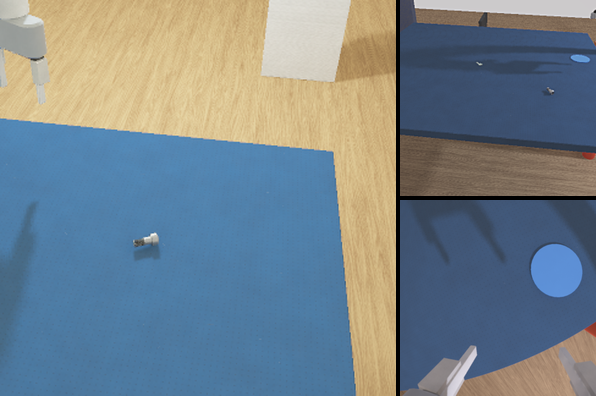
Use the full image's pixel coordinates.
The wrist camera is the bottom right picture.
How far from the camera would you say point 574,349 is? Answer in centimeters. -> 94.9 cm
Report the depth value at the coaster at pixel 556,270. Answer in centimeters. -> 21.2 cm
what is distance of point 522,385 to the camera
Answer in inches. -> 41.6 in
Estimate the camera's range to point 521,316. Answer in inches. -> 9.2 in
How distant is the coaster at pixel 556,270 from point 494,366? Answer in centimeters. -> 22.5 cm
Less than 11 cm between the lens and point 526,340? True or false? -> false
